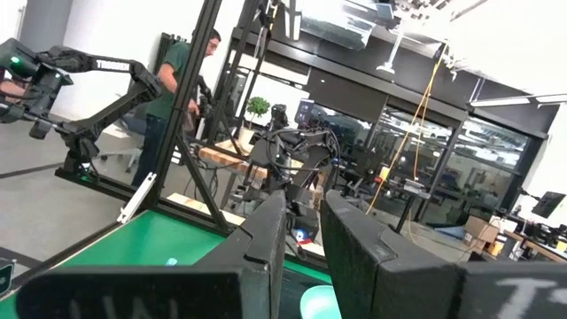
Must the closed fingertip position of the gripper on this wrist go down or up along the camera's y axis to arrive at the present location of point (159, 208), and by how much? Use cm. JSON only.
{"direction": "down", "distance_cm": 12.3}

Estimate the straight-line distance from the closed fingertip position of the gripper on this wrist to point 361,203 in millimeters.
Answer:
4107

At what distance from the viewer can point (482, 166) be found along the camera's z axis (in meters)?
4.539

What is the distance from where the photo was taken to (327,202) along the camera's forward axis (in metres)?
0.093

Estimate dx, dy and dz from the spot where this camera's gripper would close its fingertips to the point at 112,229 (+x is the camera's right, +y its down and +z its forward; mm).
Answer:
(-403, 146, 549)

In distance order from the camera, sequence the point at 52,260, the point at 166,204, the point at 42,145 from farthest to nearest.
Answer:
1. the point at 42,145
2. the point at 166,204
3. the point at 52,260

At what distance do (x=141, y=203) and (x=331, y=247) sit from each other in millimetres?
818

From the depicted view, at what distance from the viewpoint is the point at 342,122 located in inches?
178.51

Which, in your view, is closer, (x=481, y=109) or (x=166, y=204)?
(x=166, y=204)

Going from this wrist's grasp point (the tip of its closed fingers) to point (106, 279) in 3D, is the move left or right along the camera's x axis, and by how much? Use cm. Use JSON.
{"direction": "left", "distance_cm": 3.2}

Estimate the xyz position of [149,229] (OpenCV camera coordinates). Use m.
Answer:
(-0.330, 0.177, 0.712)

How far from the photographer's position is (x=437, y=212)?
464.1 centimetres

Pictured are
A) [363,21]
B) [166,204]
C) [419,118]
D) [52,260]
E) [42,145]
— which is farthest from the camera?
[419,118]

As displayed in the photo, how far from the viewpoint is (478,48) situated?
3780mm

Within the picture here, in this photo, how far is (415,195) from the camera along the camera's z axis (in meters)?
3.788

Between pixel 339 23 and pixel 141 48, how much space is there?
2756 millimetres

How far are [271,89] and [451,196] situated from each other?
11.021ft

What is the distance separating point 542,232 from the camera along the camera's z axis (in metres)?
2.905

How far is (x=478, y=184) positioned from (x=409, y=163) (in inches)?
46.57

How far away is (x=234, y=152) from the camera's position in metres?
1.918

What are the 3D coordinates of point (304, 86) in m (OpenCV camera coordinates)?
(0.351, -1.137, 4.523)

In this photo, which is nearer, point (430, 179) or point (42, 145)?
point (42, 145)

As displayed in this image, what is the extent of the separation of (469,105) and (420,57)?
40.75 inches

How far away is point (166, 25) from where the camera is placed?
12.711 feet

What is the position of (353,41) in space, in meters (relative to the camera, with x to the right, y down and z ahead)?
(1.034, -1.710, 4.166)

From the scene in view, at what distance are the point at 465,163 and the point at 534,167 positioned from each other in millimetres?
1044
